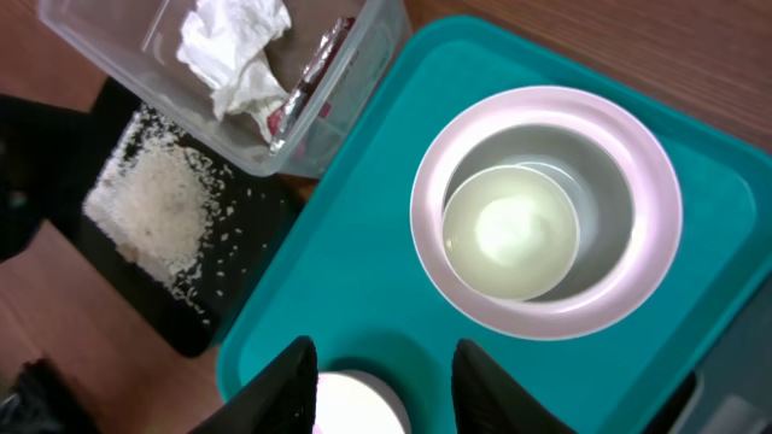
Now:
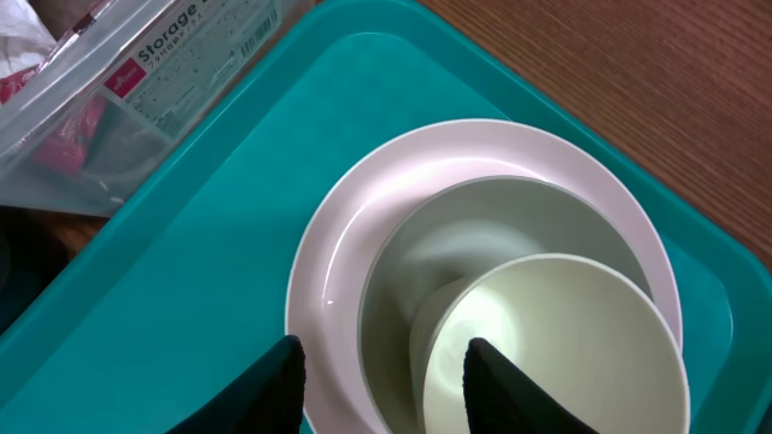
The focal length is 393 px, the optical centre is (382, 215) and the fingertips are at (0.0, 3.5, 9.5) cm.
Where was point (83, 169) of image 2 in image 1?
[305, 155]
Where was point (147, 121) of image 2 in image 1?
[332, 126]
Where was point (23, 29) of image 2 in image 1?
[273, 90]
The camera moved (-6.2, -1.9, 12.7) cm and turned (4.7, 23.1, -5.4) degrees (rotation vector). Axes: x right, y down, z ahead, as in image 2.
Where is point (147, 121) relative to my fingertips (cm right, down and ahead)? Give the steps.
In image 1: (332, 126)
Lens distortion: small, but the shift is too small to rely on once the turn is undone
Depth ≈ 15.3 cm
Right of the camera = (x − centre x) × depth ÷ focal length = (147 − 382) × 15.3 ÷ 393 = -9.1 cm
Down from the camera = (y − centre y) × depth ÷ focal length = (121 − 215) × 15.3 ÷ 393 = -3.7 cm
From the fingertips = (right, down, depth) − fingertips = (-9.1, -3.7, 15.3) − (0.0, 3.5, 9.5) = (-9.1, -7.2, 5.8) cm
Is that point where the fingertips would close? no
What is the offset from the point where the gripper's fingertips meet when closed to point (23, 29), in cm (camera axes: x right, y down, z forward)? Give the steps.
In image 1: (273, 90)
Lens distortion: small
Corrected for the turn = (273, 90) rotated by (-4.7, -23.1, 5.4) degrees = (90, 82)
Disparity in x = 90 − 23 = 67 px
Pixels from centre = 90 − 382 = -292 px
Depth = (focal length × move right − pixels from centre × move ahead) ÷ disparity = (393 × (-6.2) − (-292) × 12.7) ÷ 67 = (-2436.6 − (-3708.4)) ÷ 67 = 1271.8 ÷ 67 = 19.0 cm
Right of the camera ≈ -17.5 cm
Down from the camera ≈ -9.1 cm
From the fingertips = (right, down, depth) − fingertips = (-17.5, -9.1, 19.0) − (0.0, 3.5, 9.5) = (-17.5, -12.6, 9.5) cm
Is that point where the fingertips would close? no
